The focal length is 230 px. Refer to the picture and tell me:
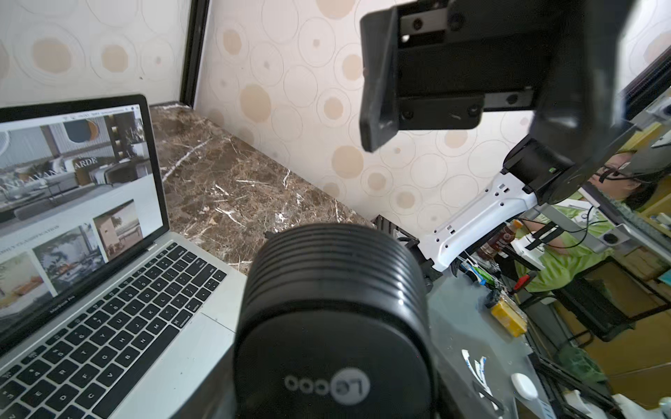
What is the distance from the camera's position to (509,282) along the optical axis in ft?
3.043

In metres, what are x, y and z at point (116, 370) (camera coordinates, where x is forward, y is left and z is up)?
(0.254, 0.235, -0.165)

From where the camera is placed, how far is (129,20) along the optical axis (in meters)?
0.517

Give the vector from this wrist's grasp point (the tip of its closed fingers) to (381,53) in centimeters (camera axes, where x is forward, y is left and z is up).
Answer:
(1.8, -2.4, 12.1)

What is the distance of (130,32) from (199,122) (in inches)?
8.55

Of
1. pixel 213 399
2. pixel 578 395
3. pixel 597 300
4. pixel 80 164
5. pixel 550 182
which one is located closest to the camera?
pixel 213 399

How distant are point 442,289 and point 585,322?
2.486 metres

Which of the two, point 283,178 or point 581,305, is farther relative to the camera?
point 581,305

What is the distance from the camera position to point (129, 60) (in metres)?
0.556

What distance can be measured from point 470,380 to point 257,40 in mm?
939

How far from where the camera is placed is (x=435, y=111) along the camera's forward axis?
0.505 feet

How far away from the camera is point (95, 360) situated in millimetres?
252

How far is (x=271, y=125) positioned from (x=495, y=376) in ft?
2.830

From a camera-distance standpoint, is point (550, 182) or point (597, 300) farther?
point (597, 300)

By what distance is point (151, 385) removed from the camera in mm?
259

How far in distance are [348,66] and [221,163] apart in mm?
415

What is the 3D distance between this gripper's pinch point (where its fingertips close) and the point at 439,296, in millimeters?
638

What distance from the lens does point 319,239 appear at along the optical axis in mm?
66

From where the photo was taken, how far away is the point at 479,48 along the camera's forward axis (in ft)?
0.428

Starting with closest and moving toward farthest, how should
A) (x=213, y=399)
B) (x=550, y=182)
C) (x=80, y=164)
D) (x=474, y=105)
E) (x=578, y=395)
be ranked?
1. (x=213, y=399)
2. (x=474, y=105)
3. (x=80, y=164)
4. (x=550, y=182)
5. (x=578, y=395)

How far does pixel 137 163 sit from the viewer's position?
0.306 metres

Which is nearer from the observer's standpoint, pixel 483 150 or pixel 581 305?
pixel 483 150

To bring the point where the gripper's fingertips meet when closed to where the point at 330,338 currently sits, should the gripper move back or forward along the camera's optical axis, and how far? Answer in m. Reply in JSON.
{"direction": "back", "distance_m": 0.042}

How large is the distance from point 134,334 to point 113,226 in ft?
0.424

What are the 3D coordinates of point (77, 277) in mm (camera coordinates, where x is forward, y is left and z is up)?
(276, 301, -75)

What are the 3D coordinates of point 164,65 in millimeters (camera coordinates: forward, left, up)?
(643, 462, 371)

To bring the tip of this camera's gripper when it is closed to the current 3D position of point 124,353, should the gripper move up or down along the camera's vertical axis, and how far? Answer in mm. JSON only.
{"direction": "down", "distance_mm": 104}
